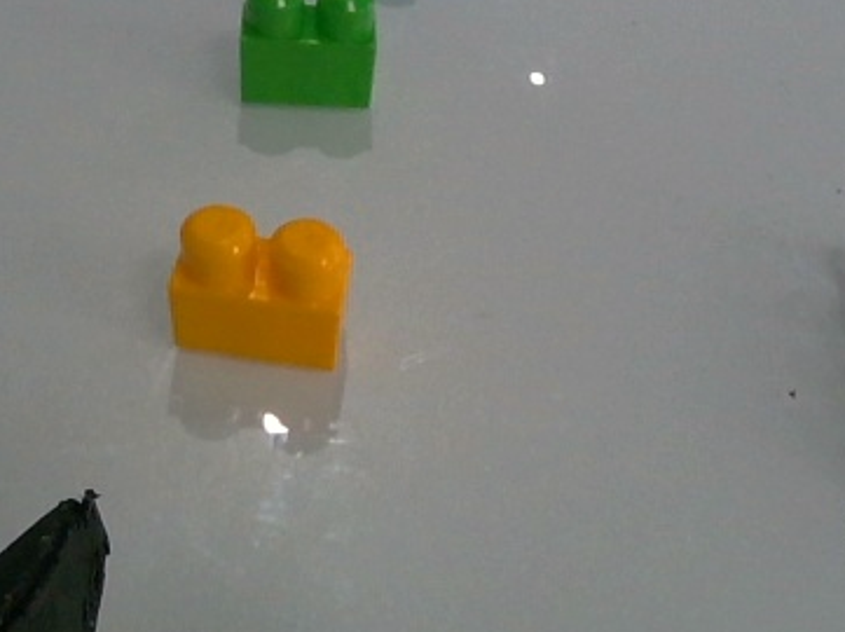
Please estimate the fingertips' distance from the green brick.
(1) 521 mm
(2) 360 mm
(2) 360 mm
